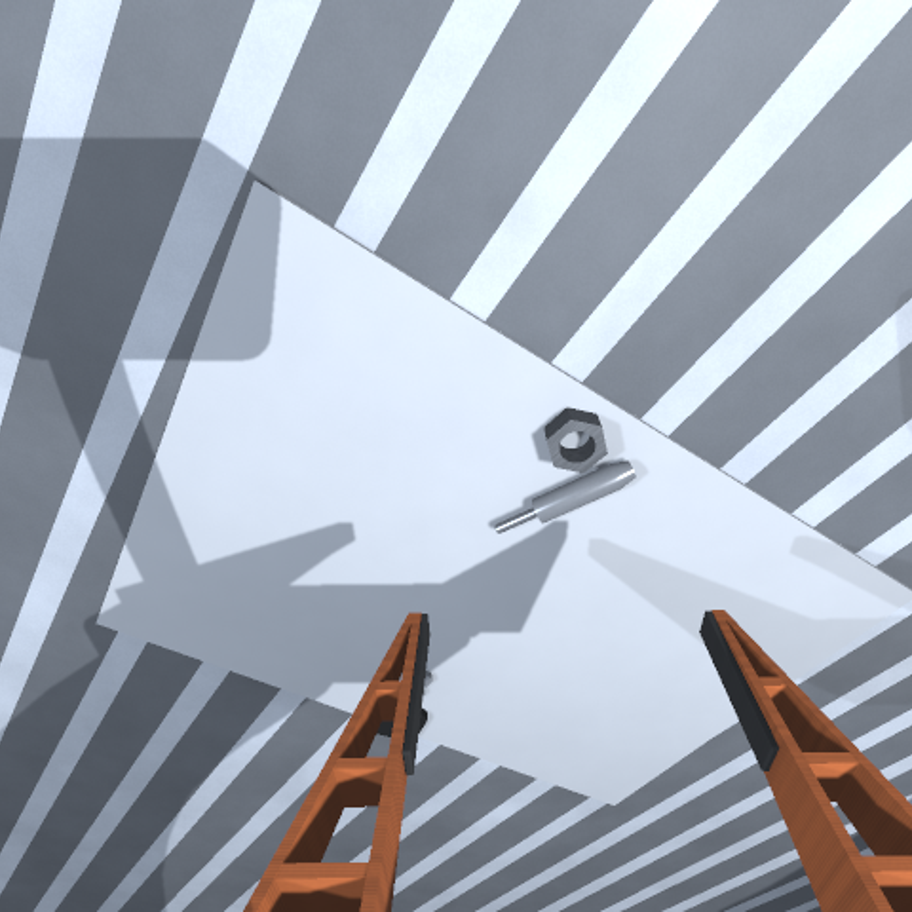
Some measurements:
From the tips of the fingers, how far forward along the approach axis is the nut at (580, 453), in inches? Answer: 2.6 inches ahead.
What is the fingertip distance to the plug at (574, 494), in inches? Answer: Estimated at 2.5 inches.
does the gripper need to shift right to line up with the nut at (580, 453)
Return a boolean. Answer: True
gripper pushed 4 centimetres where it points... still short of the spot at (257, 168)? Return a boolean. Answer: True
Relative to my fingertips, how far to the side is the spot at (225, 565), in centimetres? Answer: 13.1 centimetres to the left to line up with the spot at (225, 565).
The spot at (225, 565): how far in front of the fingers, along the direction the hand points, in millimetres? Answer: 72 millimetres in the pointing direction.
